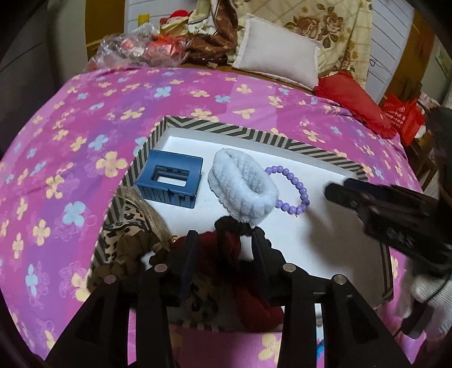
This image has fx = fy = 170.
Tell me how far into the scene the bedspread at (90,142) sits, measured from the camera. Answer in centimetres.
The bedspread at (90,142) sits about 22 centimetres away.
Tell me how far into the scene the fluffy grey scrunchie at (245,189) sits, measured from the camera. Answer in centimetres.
The fluffy grey scrunchie at (245,189) sits about 15 centimetres away.
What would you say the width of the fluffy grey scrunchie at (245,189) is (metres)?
Somewhere near 0.06 metres.
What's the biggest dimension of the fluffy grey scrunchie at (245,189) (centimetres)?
My estimate is 8 centimetres.
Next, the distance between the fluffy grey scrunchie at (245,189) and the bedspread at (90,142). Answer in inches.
About 11 inches apart.
